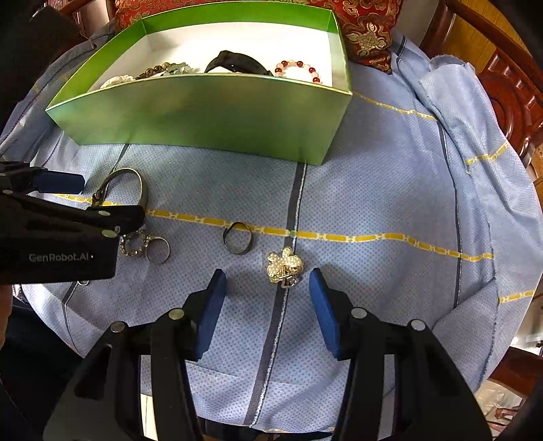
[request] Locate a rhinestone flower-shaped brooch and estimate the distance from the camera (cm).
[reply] 283,264, 12 cm
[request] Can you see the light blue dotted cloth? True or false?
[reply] True.
